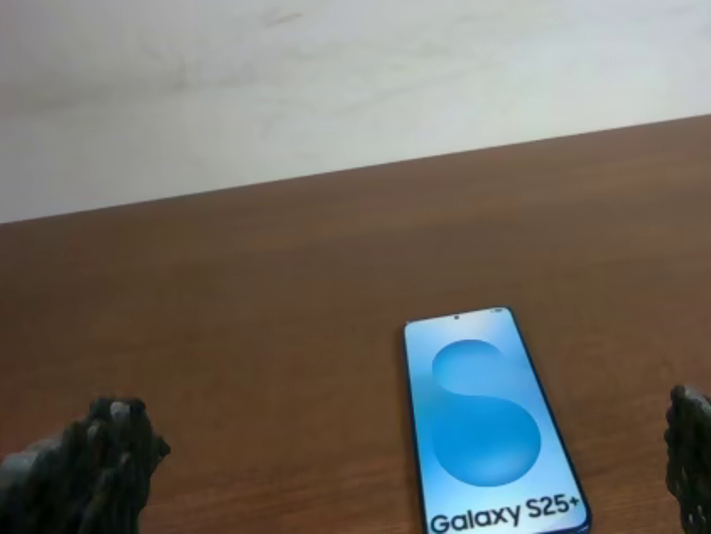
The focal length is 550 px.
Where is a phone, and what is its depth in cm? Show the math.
Location: (499, 480)
Edge pixels: (413, 434), (553, 418)
Span in the image = √((553 − 413)² + (434 − 418)²) = 141 px
Physical span ≈ 7.5 cm
Depth = focal length × physical span ÷ span in the image = 550 × 7.5 ÷ 141 = 29.3 cm
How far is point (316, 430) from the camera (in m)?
0.317
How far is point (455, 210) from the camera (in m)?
0.521
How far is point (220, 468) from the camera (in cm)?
30.0
